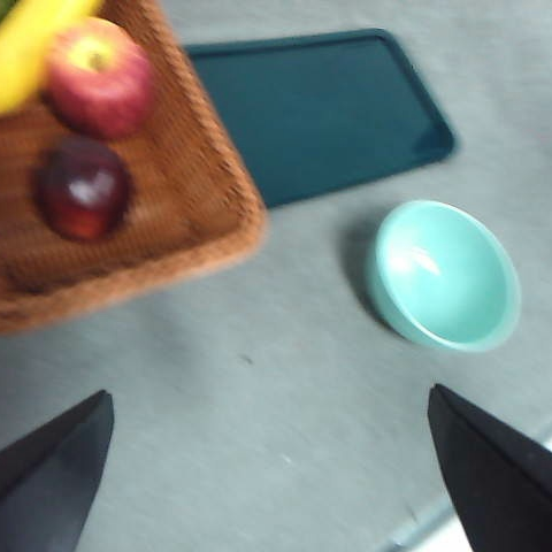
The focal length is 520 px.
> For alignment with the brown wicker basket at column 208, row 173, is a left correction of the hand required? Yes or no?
yes
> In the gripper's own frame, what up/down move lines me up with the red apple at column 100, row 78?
up by 7.2 centimeters
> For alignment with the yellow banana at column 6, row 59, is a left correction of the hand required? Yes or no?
yes
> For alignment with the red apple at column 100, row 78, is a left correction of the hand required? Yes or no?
yes
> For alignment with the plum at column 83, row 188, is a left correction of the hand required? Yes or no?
yes
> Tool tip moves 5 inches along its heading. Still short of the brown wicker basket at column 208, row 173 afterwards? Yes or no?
yes
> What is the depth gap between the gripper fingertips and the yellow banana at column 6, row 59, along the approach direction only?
25.9 centimeters
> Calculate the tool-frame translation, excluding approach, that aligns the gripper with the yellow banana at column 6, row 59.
left by 17.2 centimeters, up by 8.4 centimeters
